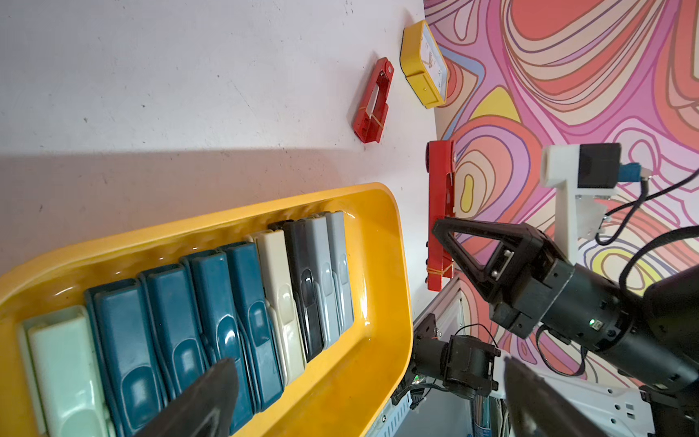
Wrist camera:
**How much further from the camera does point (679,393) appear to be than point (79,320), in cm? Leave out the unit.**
2.5

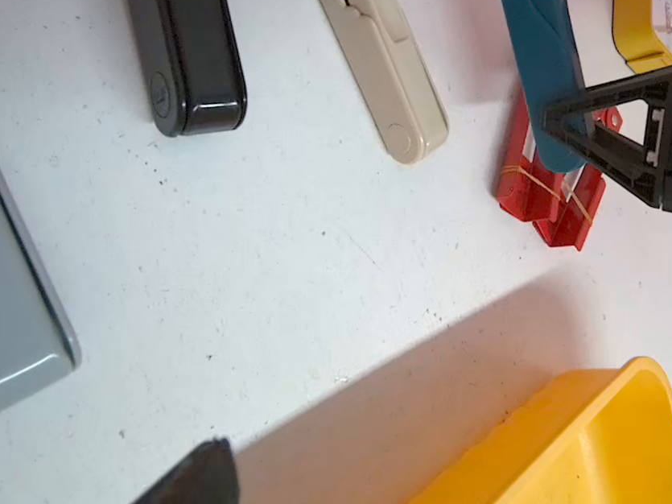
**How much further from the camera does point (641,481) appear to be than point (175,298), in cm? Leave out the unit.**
12.5

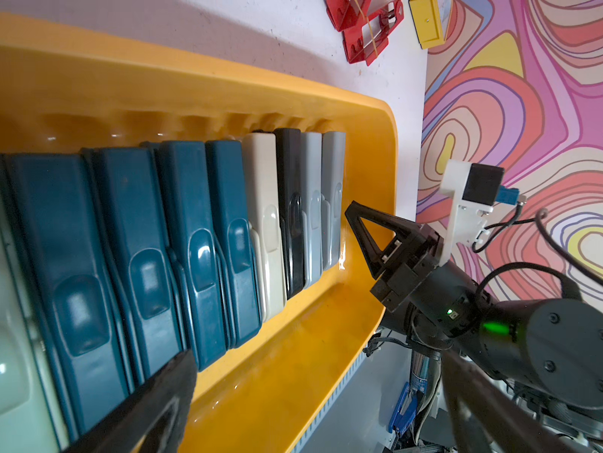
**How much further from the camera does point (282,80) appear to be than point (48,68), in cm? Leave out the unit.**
5.7

